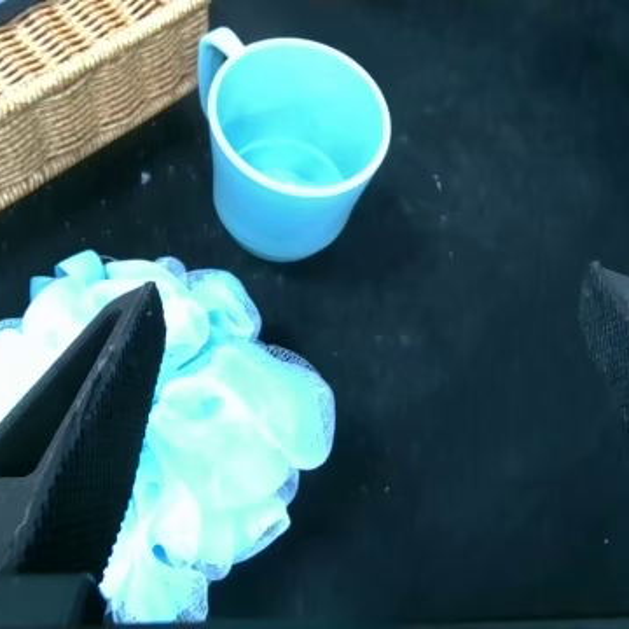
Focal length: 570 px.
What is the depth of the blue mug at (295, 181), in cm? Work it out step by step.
True size ≈ 10.5 cm
Edge pixels: (295, 39), (295, 259)
Apparent size = 259 - 39 = 220 px
Depth = focal length * true size / apparent size = 570 * 10.5 / 220 = 27.2 cm
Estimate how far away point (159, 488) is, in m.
0.19
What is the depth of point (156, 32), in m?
0.28
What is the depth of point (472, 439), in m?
0.31
